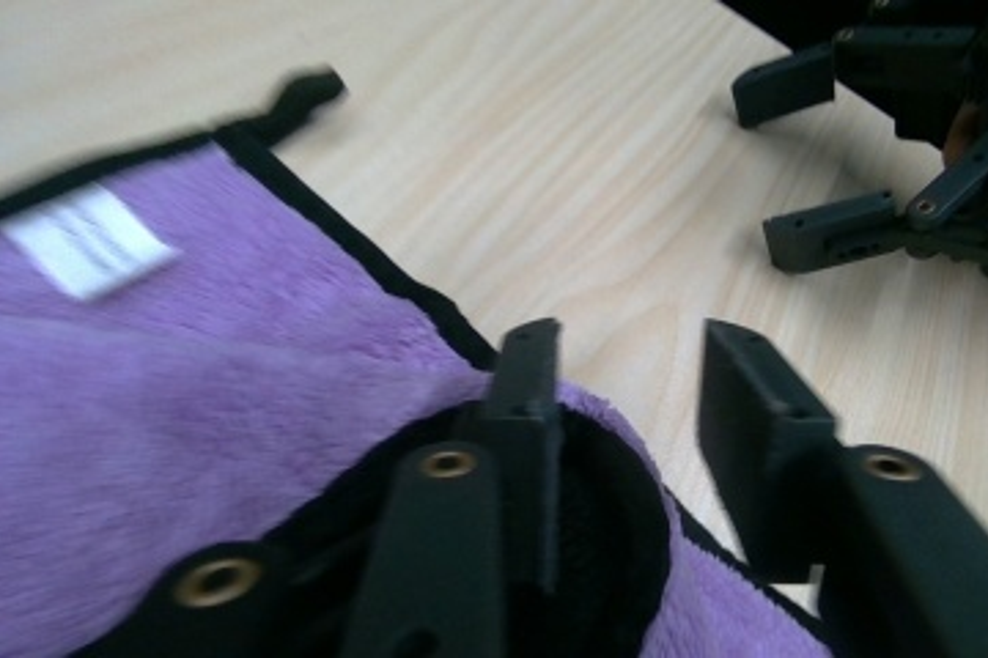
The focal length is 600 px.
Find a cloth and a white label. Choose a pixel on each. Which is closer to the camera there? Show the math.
Cloth: at (204, 371), depth ≈ 10.7 cm
White label: at (86, 239), depth ≈ 13.2 cm
Compare the depths: 10.7 < 13.2
Closer to the camera: cloth
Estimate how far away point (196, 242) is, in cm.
14.5
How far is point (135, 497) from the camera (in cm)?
9.5
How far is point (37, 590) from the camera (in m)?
0.100
